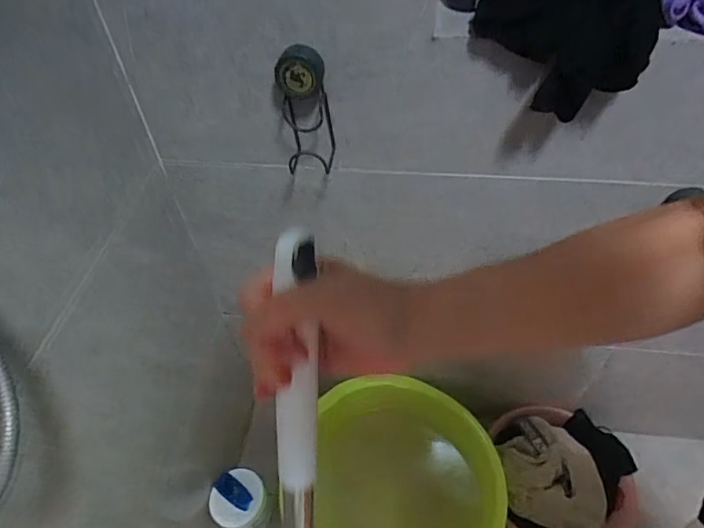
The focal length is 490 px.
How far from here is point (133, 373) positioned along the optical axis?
2.351 ft

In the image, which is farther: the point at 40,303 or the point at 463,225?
the point at 463,225

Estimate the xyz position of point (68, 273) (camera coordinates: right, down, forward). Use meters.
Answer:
(-0.317, 0.010, 0.545)

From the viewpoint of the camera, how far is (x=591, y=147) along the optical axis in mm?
631

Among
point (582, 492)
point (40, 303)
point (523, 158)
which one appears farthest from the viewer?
point (582, 492)

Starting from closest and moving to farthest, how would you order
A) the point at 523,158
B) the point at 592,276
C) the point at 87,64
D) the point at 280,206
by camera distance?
1. the point at 592,276
2. the point at 87,64
3. the point at 523,158
4. the point at 280,206

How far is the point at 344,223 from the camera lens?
0.767m

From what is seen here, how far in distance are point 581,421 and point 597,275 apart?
3.193ft

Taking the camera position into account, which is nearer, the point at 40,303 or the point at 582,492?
the point at 40,303

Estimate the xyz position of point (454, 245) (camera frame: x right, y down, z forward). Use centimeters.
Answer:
(16.9, -3.1, 80.5)

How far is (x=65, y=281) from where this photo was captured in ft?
1.773

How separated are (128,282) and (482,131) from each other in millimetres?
518

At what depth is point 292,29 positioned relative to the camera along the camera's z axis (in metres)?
0.550

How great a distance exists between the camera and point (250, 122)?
0.647 m

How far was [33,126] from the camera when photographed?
48.8cm

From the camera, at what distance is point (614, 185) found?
674 millimetres

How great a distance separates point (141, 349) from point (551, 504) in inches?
34.02

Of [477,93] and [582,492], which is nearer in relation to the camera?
[477,93]

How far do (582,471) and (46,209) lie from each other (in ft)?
3.590

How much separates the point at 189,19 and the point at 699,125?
625 mm

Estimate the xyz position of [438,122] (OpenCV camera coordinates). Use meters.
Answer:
(0.109, -0.180, 0.620)

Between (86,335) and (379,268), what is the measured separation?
17.78 inches

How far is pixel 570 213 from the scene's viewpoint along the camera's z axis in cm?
73.3
